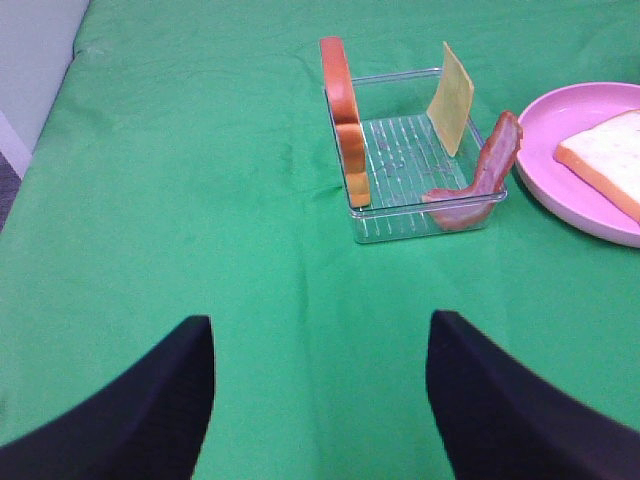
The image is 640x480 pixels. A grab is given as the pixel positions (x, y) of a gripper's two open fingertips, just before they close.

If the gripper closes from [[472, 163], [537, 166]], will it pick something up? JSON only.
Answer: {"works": true}

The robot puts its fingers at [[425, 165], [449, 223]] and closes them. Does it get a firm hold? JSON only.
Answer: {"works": false, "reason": "finger_hits_object"}

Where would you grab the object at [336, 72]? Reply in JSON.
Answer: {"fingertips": [[420, 139], [527, 147]]}

